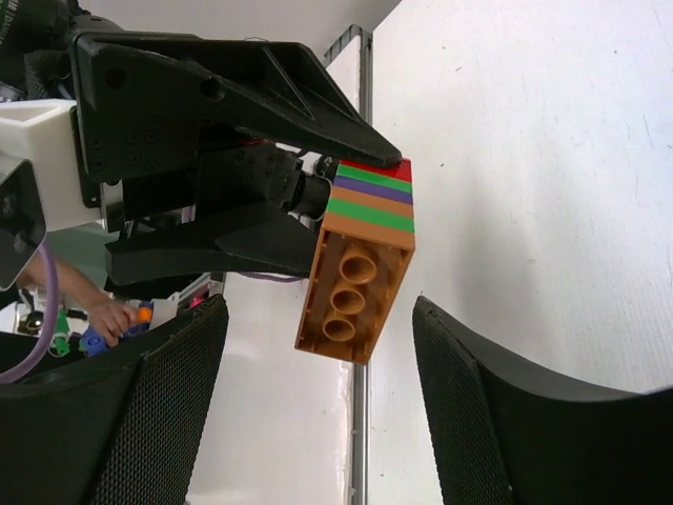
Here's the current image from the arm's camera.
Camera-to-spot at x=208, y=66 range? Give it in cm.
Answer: ~17.5 centimetres
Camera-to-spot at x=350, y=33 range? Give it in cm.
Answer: ~71.2 centimetres
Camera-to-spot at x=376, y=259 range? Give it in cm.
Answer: ~14.3 centimetres
